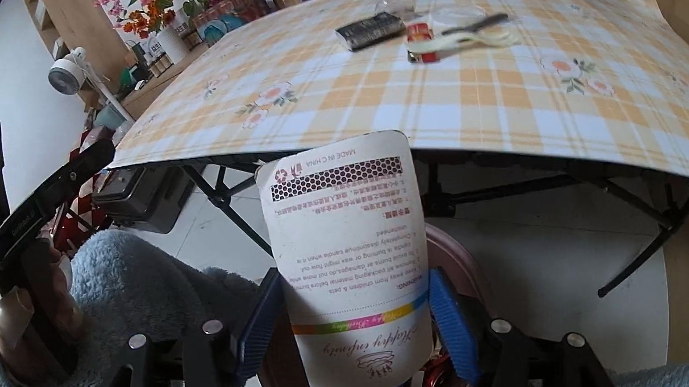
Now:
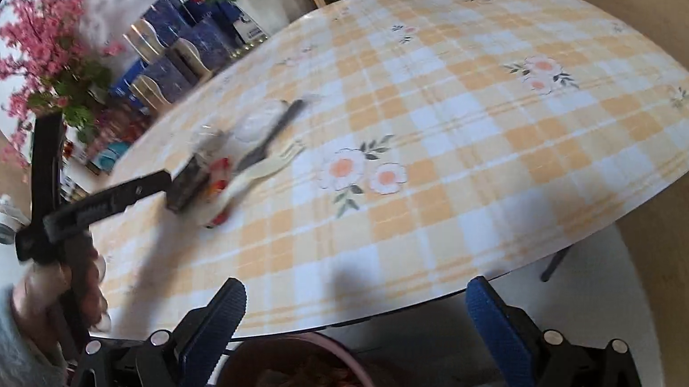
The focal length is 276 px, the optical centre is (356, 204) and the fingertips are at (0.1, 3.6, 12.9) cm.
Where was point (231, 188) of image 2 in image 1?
[444, 40]
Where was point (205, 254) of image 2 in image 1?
[412, 79]
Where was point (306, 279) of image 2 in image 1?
[548, 120]
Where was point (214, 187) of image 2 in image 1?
[417, 36]
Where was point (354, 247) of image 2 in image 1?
[587, 114]
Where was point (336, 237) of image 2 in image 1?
[570, 103]
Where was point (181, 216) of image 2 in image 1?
[360, 53]
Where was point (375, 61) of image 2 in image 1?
[563, 19]
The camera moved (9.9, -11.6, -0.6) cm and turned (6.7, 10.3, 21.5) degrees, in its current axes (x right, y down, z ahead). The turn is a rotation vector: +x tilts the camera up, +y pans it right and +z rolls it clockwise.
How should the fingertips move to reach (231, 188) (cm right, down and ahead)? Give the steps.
Match in image 1: (444, 40)
Lens distortion: too large to triangulate
Depth ≈ 22.9 cm
Right of the camera ≈ -11.3 cm
Down from the camera ≈ -1.4 cm
Offset = (right, down, depth) - fingertips = (-11.3, -1.4, 22.9) - (0.1, 3.6, 12.9) = (-11.4, -5.0, 10.0) cm
Would the fingertips close on that exact spot? no
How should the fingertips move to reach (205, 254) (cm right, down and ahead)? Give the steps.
Match in image 1: (412, 79)
Lens distortion: too large to triangulate
Depth ≈ 21.0 cm
Right of the camera ≈ -13.1 cm
Down from the camera ≈ 4.4 cm
Offset = (right, down, depth) - fingertips = (-13.1, 4.4, 21.0) - (0.1, 3.6, 12.9) = (-13.2, 0.8, 8.1) cm
Would the fingertips close on that exact spot? no
